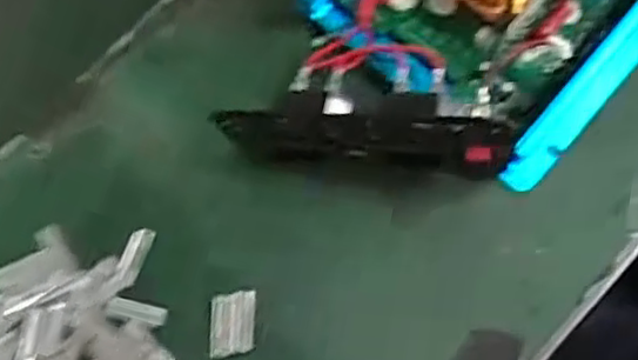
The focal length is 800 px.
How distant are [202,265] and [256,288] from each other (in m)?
0.032

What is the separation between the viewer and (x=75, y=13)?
28.16 inches

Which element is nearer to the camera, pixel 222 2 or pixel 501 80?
pixel 501 80

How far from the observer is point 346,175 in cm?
40.2

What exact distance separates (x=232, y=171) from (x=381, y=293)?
0.324 ft

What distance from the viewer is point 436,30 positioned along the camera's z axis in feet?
1.360

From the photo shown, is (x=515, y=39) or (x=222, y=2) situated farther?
(x=222, y=2)

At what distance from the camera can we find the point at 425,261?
403mm

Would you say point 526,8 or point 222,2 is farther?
point 222,2

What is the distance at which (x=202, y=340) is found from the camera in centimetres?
41.0

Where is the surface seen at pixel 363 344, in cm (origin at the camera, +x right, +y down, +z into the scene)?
(2.3, 8.3, 40.5)

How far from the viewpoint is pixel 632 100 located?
0.415 metres

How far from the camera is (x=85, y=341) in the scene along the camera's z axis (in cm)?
40.9

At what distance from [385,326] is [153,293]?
0.122m

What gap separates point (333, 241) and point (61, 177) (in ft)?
0.475

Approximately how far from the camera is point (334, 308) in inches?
16.05

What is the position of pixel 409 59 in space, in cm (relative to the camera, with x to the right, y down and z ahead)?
(4.7, -6.2, 40.9)

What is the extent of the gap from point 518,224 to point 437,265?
1.89 inches

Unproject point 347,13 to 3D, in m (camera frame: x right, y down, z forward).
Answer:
(0.015, -0.091, 0.433)

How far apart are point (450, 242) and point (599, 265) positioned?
79mm

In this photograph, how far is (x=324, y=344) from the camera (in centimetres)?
40.5
